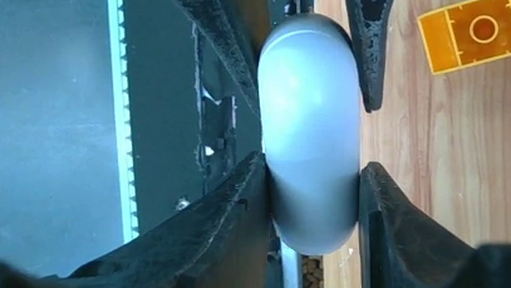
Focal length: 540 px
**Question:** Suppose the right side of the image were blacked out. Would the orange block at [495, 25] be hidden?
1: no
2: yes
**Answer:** 2

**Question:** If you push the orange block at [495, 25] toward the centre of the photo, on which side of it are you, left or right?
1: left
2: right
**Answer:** 2

